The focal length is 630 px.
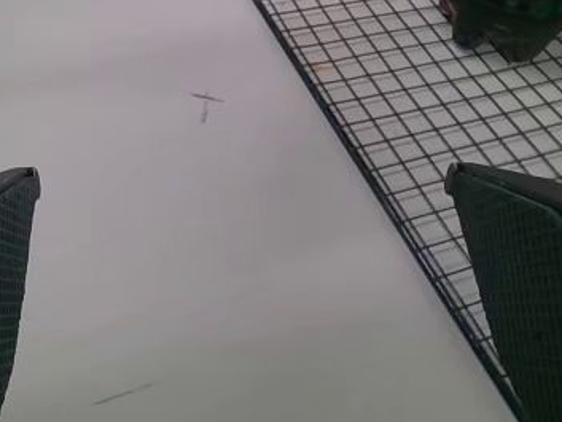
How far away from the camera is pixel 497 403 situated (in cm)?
21.9

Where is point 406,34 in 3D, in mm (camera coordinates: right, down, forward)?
(63, -89, 319)

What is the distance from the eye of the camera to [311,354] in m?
0.21

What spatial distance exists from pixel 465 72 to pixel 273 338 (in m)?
0.17

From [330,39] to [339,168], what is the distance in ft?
0.26

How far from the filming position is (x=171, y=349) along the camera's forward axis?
20.4 centimetres

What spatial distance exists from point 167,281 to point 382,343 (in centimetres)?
7.5

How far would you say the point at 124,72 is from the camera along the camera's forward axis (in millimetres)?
267

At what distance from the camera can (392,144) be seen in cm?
27.5

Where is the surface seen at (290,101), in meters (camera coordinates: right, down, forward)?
(0.004, -0.049, 0.277)

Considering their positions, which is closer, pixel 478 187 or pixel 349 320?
pixel 478 187

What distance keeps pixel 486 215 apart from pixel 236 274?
0.14m

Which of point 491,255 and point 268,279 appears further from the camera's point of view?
point 268,279

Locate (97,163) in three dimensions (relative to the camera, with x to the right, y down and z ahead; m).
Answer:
(-0.071, -0.019, 0.238)

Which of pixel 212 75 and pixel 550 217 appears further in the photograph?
pixel 212 75

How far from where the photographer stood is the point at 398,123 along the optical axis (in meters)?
0.28

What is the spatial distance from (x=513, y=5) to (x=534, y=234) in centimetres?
23.9

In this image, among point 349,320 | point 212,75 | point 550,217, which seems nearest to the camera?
point 550,217

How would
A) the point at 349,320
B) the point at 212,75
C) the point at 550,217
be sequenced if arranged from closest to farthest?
the point at 550,217, the point at 349,320, the point at 212,75

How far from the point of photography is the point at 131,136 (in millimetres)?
249

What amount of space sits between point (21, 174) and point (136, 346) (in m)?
0.12

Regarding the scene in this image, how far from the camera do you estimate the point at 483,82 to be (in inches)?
12.19

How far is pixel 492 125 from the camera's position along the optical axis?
294mm
